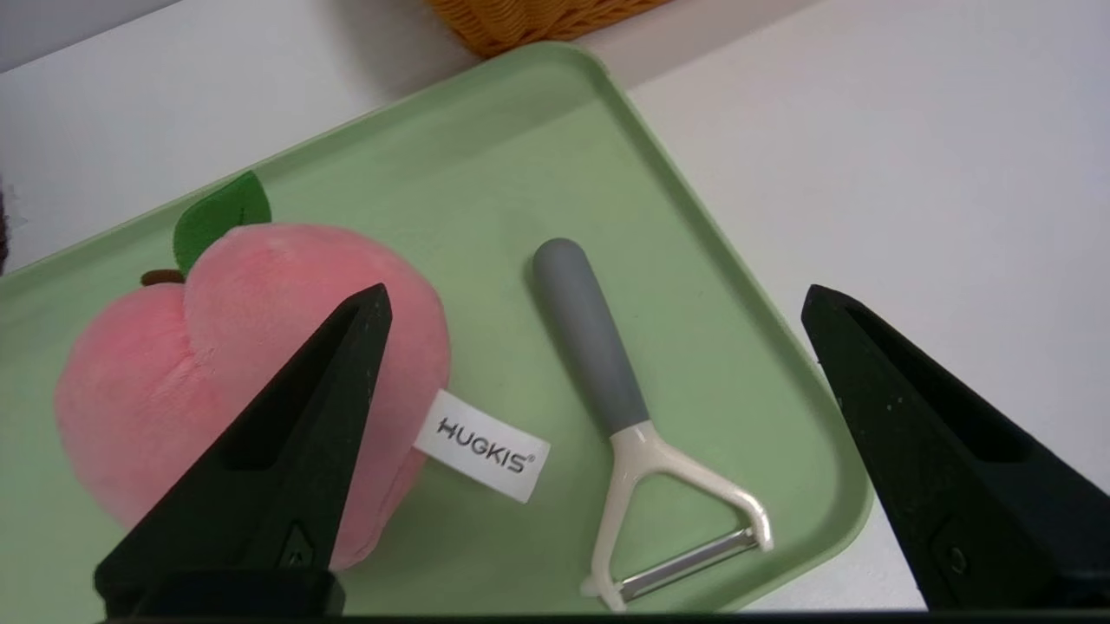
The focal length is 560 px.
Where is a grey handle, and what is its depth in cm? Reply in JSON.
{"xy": [568, 284], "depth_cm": 22.9}
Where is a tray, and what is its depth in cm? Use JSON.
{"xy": [514, 159], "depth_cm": 27.9}
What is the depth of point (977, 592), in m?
0.07
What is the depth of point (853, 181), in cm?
25.8
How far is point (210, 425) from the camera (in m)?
0.16
